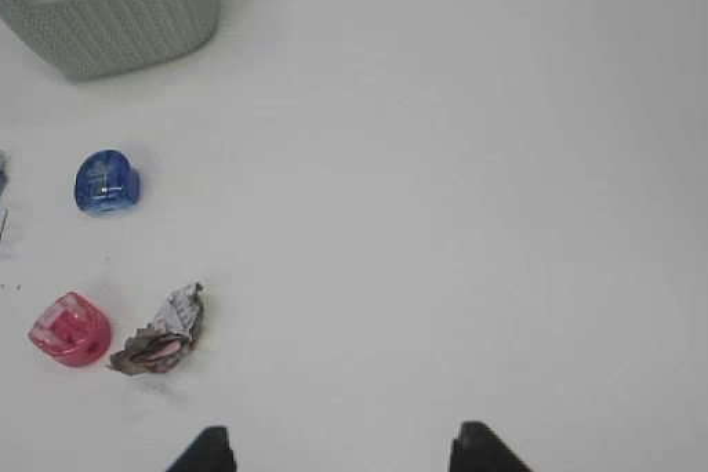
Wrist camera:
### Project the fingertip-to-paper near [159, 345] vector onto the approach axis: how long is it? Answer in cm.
22.1

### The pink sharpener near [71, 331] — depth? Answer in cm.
38.1

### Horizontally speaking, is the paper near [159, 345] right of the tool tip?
no

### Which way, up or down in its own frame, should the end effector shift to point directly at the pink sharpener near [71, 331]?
down

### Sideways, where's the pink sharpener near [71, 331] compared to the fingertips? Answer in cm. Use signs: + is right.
-14.5

